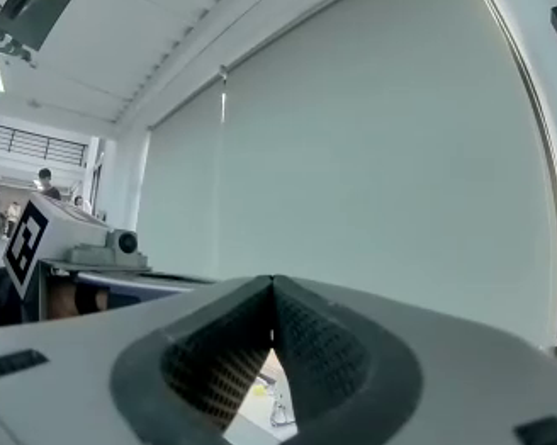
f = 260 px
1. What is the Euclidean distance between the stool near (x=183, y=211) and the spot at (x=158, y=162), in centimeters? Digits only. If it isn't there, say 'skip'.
skip
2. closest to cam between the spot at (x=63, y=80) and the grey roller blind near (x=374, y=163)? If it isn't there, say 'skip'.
grey roller blind near (x=374, y=163)
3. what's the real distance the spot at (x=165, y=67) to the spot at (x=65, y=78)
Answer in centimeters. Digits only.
138
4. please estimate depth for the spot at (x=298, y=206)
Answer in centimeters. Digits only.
126
